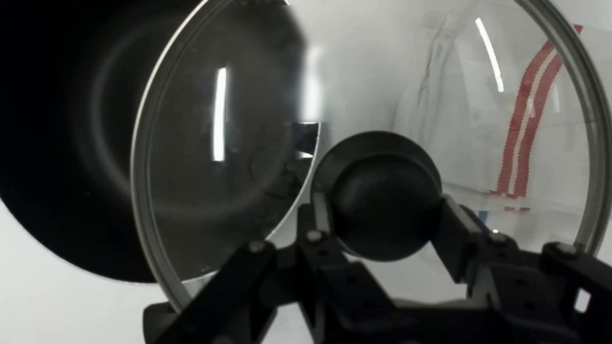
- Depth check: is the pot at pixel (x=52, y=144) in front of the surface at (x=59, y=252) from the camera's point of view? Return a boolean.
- False
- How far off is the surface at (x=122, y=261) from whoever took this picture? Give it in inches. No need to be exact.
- That's 11 inches.
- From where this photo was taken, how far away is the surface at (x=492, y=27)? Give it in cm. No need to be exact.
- It's about 29 centimetres away.
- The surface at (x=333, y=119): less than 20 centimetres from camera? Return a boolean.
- False
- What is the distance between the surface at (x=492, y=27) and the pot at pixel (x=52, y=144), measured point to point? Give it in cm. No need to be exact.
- Roughly 37 centimetres.
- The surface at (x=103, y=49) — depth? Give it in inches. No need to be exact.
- Somewhere near 13 inches.
